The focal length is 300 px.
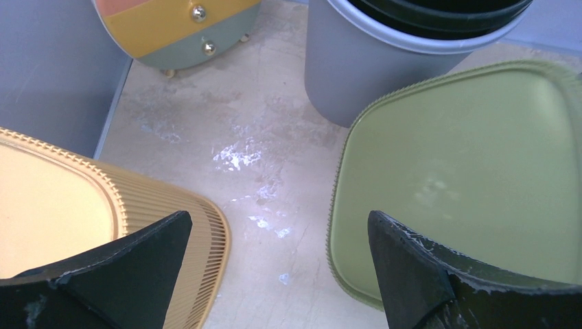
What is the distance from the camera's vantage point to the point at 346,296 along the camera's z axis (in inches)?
18.23

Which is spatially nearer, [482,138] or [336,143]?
[482,138]

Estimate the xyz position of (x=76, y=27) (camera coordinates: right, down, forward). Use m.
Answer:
(-0.331, -0.213, 0.443)

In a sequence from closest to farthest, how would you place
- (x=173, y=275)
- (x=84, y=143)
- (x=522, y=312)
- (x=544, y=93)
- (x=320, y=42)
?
(x=522, y=312) < (x=173, y=275) < (x=544, y=93) < (x=320, y=42) < (x=84, y=143)

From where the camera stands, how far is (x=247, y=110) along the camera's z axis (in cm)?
53.0

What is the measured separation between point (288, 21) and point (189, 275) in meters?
0.49

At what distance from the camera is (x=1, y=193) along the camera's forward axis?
0.593 feet

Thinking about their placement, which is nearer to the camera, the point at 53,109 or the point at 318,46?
the point at 318,46

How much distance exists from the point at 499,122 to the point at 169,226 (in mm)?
219

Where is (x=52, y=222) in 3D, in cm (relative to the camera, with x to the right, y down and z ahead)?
(-14.8, 3.4, 17.9)

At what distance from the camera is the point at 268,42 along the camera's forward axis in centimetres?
56.8

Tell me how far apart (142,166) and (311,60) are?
325mm

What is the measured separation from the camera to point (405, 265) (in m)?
0.10

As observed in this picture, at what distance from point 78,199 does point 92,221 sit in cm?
1.7

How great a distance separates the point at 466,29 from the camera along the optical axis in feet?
0.85

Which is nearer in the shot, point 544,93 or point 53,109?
point 544,93

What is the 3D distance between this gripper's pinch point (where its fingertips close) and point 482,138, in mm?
162

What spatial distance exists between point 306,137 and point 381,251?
40.9 cm

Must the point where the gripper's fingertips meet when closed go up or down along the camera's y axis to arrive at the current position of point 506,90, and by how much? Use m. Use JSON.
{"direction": "up", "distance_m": 0.077}

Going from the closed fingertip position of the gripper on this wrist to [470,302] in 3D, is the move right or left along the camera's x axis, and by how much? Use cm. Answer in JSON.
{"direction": "right", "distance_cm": 4.7}

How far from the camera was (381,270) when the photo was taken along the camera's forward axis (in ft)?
0.41

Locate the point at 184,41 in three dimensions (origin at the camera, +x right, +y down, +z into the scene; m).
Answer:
(-0.170, -0.195, 0.454)

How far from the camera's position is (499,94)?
0.671ft

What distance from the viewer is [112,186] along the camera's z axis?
7.31 inches

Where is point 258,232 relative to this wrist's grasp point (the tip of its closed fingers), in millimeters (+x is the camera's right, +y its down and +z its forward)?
(-52, 80, 329)

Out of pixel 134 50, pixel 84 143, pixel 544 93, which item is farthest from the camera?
pixel 84 143

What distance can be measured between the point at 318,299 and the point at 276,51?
0.45 m
